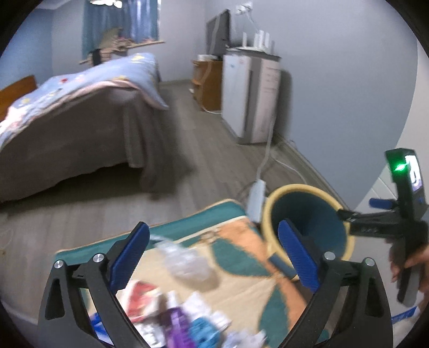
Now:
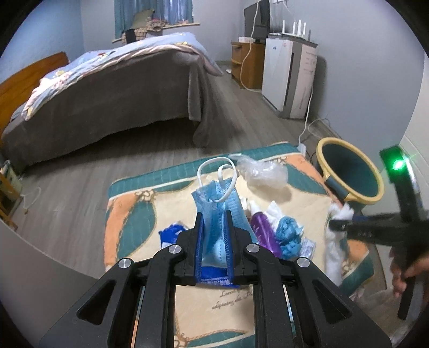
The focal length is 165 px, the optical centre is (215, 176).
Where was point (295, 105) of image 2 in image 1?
[257, 128]
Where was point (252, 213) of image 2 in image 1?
[167, 308]
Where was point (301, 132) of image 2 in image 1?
[261, 163]
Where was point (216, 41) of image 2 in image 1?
[181, 58]
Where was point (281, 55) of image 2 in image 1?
[238, 74]
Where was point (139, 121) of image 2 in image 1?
[86, 167]
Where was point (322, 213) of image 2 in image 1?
[258, 301]
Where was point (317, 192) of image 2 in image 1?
[254, 274]
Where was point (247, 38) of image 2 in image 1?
[206, 56]
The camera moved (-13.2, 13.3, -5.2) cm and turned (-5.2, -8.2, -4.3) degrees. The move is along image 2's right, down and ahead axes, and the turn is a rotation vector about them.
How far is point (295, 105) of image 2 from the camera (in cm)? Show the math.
Match in image 1: (257, 128)
Lens distortion: too large to triangulate
Estimated depth ≈ 98.0 cm
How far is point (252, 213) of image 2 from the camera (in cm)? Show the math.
Match in image 1: (167, 308)
Lens distortion: too large to triangulate
Estimated depth ≈ 29.4 cm
